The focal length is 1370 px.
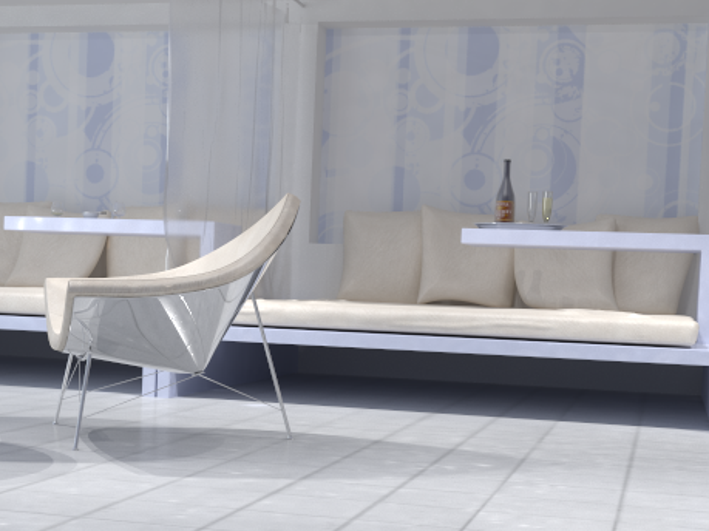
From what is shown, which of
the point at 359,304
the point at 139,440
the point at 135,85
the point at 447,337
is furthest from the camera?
the point at 135,85

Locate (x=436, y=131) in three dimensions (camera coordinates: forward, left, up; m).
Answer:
(7.50, -0.44, 0.71)

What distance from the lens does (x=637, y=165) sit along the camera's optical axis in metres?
7.26

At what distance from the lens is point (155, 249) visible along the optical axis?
24.4ft

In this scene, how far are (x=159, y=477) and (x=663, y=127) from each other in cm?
464

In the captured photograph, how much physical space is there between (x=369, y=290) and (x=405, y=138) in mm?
917

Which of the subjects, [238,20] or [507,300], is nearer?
[238,20]

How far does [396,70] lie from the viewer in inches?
298

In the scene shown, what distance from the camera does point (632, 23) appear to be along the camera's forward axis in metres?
7.28

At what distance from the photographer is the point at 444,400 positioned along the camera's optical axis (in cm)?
595

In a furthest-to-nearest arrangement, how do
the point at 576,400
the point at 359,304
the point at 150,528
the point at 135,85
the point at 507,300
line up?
the point at 135,85 → the point at 507,300 → the point at 576,400 → the point at 359,304 → the point at 150,528

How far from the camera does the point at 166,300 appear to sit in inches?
145

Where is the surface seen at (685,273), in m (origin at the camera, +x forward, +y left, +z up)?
(6.90, -1.63, -0.05)

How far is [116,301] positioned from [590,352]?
6.93ft

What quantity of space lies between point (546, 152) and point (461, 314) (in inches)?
92.2

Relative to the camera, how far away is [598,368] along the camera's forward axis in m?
7.08

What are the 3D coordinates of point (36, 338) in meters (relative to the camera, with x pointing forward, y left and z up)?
(7.78, 1.83, -0.42)

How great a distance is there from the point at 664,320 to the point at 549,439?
2.78 feet

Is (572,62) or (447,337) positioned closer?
(447,337)

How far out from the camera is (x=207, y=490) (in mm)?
3109

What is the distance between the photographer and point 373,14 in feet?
24.2

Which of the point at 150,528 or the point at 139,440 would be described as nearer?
the point at 150,528

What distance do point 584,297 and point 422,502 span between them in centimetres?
389
